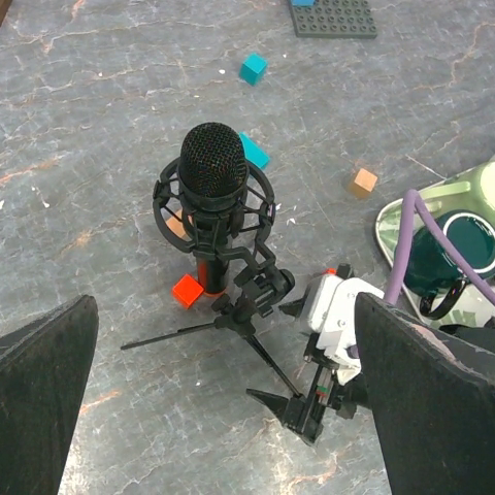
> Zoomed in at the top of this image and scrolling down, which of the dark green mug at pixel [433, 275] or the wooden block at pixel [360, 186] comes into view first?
the wooden block
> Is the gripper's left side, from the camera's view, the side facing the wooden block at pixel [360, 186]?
no
